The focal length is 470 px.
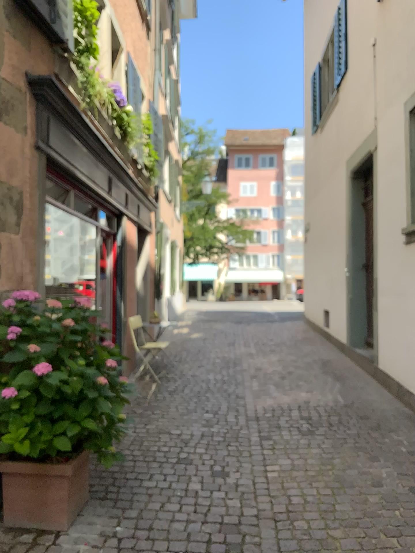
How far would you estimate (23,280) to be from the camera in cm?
294

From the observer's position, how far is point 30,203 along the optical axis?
2.96m

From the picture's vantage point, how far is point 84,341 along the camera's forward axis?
307 cm

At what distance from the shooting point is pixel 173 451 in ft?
12.2

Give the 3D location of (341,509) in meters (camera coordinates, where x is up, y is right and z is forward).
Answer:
(-1.43, 0.81, 2.85)

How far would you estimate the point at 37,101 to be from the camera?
313 centimetres

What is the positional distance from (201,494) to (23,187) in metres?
2.27

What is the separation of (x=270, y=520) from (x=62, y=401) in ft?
4.60

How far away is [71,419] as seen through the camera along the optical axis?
2.55 m

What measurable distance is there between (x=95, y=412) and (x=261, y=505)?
121cm

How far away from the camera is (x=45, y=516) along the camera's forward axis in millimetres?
2607

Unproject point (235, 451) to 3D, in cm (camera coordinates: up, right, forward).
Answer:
(-142, 22, 375)

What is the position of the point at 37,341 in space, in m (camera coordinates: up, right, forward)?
(-0.37, -0.95, 2.60)

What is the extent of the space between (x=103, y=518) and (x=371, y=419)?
2737 millimetres

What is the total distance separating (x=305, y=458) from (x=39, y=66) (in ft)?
11.4

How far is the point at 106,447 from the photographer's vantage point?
2.70 meters

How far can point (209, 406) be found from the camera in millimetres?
4922
